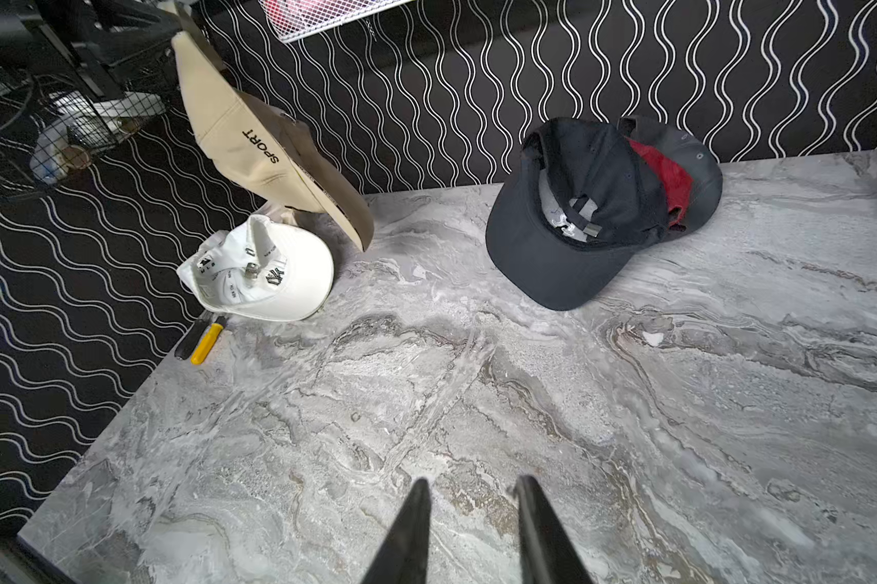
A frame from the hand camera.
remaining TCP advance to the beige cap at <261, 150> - 36 cm
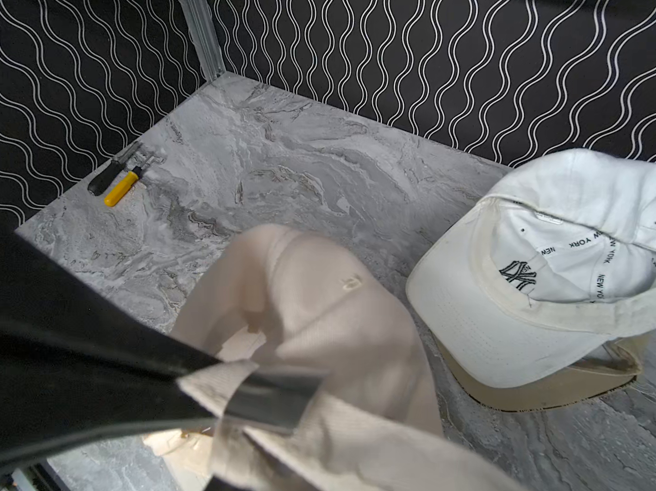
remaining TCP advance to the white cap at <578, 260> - 23 cm
